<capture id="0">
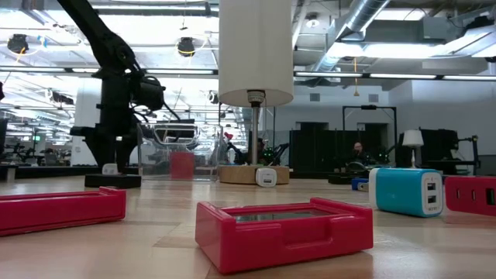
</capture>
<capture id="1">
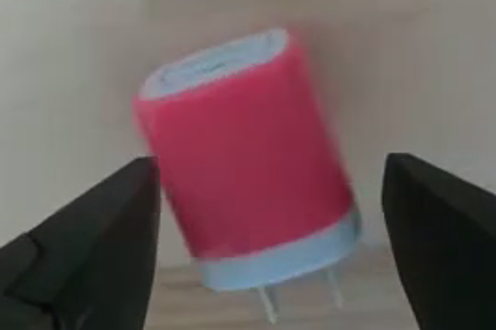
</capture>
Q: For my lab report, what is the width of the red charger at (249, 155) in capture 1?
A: approximately 3.0 centimeters
